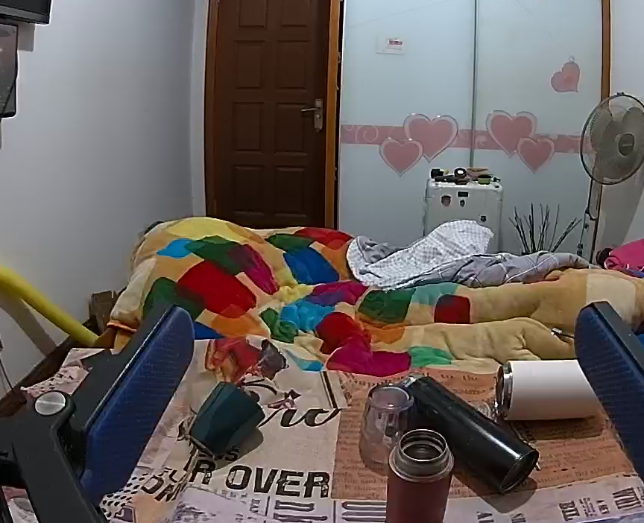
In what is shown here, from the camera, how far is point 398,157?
2331 millimetres

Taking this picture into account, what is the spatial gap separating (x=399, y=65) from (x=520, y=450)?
7.003 ft

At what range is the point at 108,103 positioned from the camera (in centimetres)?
188.8

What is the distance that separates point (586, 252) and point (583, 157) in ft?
1.931

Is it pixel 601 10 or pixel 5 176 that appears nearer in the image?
pixel 5 176

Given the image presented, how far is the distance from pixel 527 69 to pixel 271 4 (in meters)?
1.712

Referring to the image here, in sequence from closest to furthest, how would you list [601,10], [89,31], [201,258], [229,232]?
[201,258]
[229,232]
[89,31]
[601,10]

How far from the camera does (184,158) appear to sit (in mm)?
2920

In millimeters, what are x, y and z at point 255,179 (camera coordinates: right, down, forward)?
(-459, -548, 3070)

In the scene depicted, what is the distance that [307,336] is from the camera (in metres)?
1.015

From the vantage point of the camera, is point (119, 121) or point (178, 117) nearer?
point (119, 121)

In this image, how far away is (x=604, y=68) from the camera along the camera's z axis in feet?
6.638

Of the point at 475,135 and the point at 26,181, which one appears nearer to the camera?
the point at 26,181

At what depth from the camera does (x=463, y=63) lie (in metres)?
2.131

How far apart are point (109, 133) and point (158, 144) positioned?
57.1cm

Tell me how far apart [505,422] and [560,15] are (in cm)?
232.0

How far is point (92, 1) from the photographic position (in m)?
1.553

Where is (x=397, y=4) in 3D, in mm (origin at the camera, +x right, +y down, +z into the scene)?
(368, -1314, 2073)

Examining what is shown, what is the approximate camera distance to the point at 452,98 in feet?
7.215

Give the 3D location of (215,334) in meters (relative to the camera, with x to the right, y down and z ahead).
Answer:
(-0.211, 0.148, 0.889)

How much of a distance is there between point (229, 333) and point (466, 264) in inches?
23.17

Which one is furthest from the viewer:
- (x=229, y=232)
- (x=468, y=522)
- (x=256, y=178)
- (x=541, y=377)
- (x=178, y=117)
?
(x=256, y=178)

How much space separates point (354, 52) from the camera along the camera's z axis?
218.2 cm
